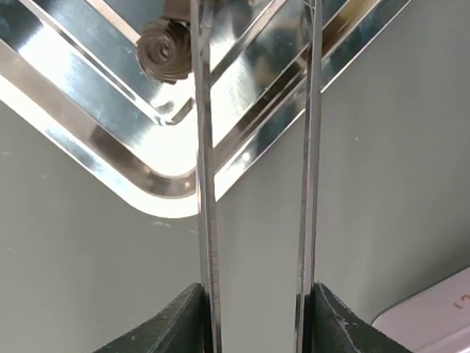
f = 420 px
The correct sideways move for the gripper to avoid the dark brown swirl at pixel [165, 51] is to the right.
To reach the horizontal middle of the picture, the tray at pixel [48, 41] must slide right.
